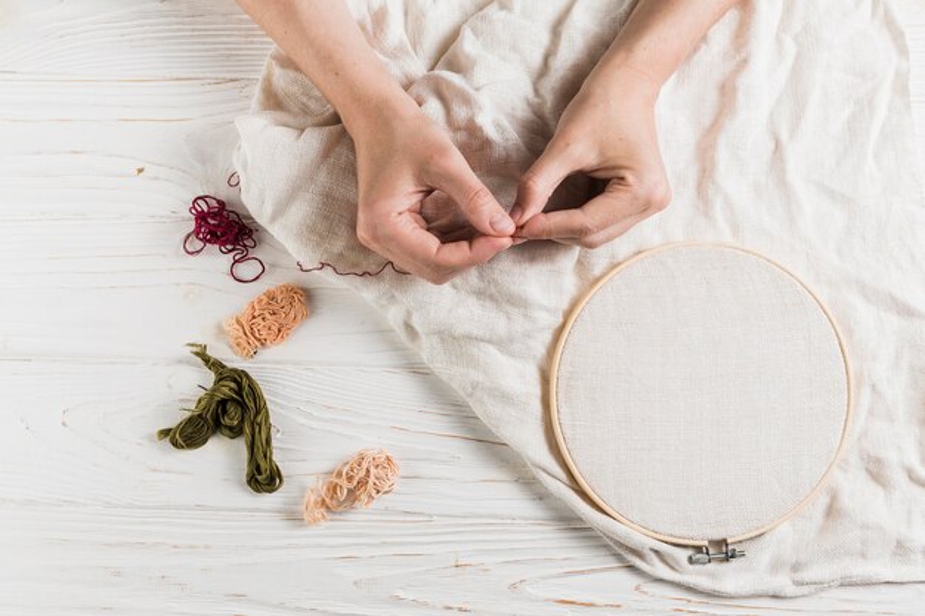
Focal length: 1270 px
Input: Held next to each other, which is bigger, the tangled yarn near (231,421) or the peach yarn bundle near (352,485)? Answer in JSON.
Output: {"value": "tangled yarn"}
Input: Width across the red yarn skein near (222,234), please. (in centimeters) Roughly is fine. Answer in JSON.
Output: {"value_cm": 5}
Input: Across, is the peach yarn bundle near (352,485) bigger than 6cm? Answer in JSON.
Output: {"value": false}
